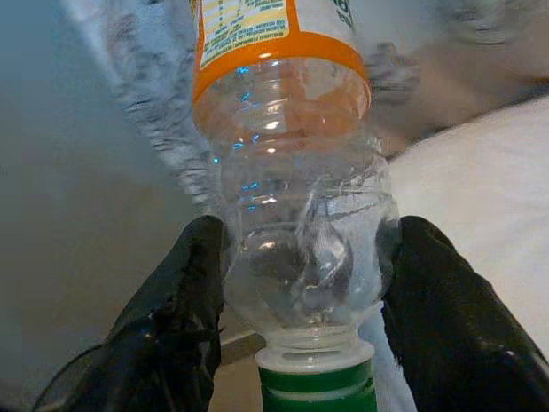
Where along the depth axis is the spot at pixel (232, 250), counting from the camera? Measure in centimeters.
Approximately 8.8 centimeters.
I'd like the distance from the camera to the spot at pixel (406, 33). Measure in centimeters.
Approximately 33.6 centimeters.
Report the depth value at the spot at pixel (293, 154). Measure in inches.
Approximately 3.5 inches.
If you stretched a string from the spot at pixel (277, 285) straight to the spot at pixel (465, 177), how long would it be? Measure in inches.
Approximately 12.5 inches.
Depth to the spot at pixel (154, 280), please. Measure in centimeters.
Approximately 7.3 centimeters.
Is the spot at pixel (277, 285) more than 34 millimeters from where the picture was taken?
Yep.
